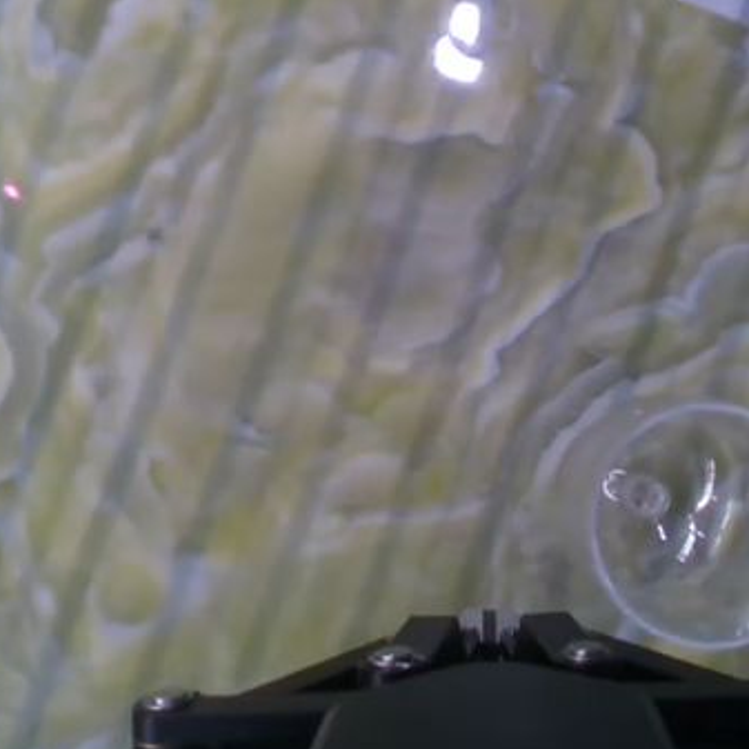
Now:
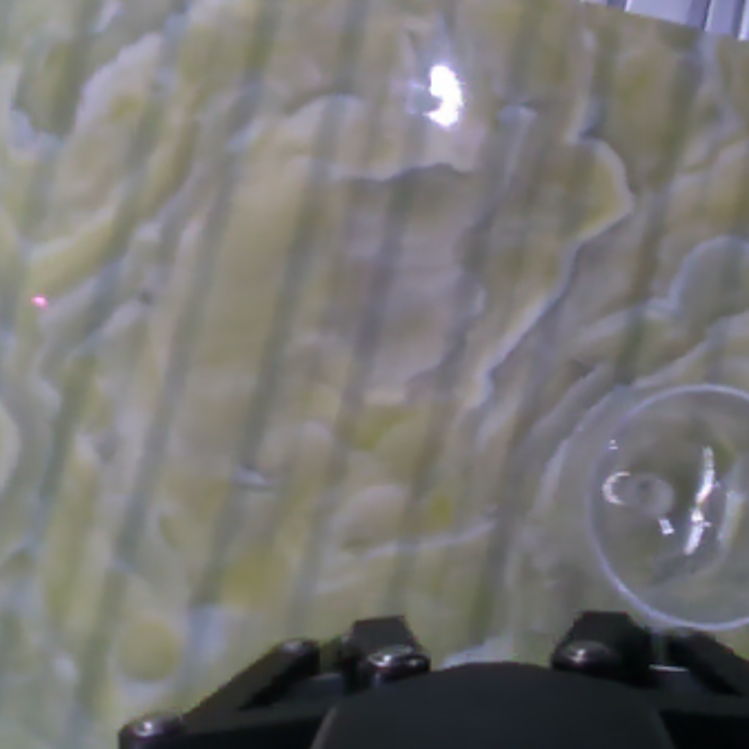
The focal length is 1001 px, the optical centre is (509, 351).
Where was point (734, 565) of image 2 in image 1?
[724, 578]
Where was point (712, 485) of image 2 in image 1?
[710, 497]
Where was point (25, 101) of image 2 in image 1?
[49, 13]
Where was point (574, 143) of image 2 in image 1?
[608, 129]
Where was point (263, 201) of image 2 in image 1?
[286, 150]
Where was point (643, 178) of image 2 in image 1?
[673, 174]
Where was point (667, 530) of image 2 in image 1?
[662, 536]
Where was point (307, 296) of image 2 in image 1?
[322, 254]
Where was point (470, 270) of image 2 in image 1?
[489, 246]
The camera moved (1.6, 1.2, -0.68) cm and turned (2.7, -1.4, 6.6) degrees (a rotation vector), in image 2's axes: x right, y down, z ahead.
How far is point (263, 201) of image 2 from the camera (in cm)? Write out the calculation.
Match in image 1: (286, 150)
Lens distortion: small
With the camera's turn undone = (286, 150) rotated by (-2.7, 1.4, -6.6) degrees = (294, 225)
Shift in x = 294 − 263 = 31 px
Pixels from centre = 294 − 509 = -215 px
Depth = (focal length × move right − pixels from centre × move ahead) / shift = (1001 × 1.6 − (-215) × (-0.68)) / 31 = (1601.6 − 146.2) / 31 = 1455.4 / 31 = 46.9 cm
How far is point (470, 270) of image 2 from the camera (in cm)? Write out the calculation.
Match in image 1: (489, 246)
Lens distortion: small
With the camera's turn undone = (489, 246) rotated by (-2.7, 1.4, -6.6) degrees = (504, 295)
Shift in x = 504 − 470 = 34 px
Pixels from centre = 504 − 509 = -5 px
Depth = (focal length × move right − pixels from centre × move ahead) / shift = (1001 × 1.6 − (-5) × (-0.68)) / 34 = (1601.6 − 3.4) / 34 = 1598.2 / 34 = 47.0 cm
